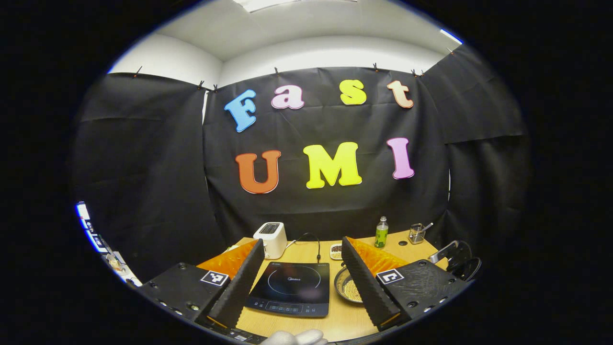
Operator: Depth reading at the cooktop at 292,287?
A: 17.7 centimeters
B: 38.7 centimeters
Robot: B
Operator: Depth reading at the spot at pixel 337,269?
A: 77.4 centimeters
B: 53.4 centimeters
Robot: B
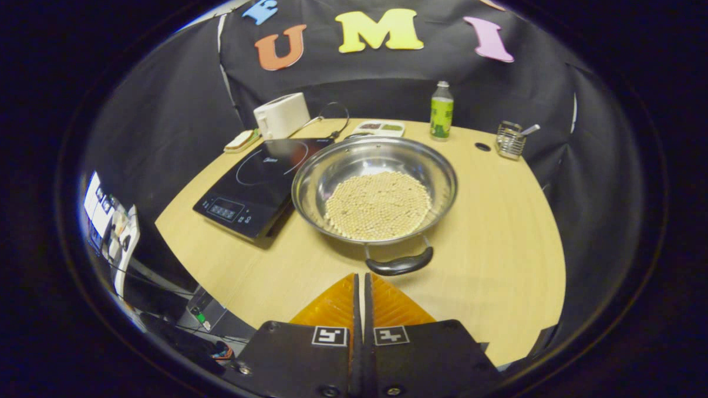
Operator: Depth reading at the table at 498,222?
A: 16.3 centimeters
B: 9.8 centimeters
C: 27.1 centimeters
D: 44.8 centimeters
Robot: C
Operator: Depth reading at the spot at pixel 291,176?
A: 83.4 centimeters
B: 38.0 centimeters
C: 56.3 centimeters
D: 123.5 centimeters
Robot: B
